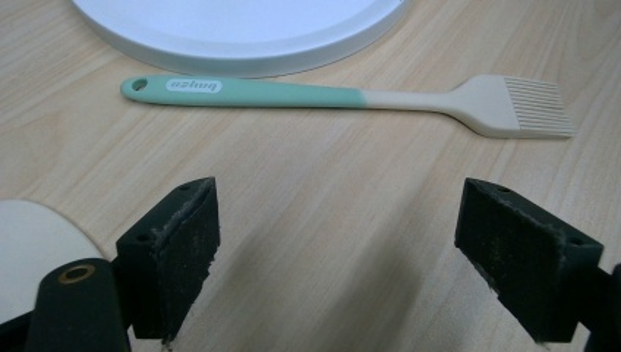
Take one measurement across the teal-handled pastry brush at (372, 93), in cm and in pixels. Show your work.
Real size ≈ 18.0 cm
Edges: (175, 74), (565, 113)
Apparent size = √((565 − 175)² + (113 − 74)²) = 392 px
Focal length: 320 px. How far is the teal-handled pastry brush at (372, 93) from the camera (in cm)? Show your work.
Depth = focal length × real size ÷ apparent size = 320 × 18.0 ÷ 392 = 14.7 cm
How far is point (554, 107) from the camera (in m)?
0.146
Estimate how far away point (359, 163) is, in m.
0.136
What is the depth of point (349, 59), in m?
0.161
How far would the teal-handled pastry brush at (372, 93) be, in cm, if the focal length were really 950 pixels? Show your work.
Depth = focal length × real size ÷ apparent size = 950 × 18.0 ÷ 392 = 43.6 cm
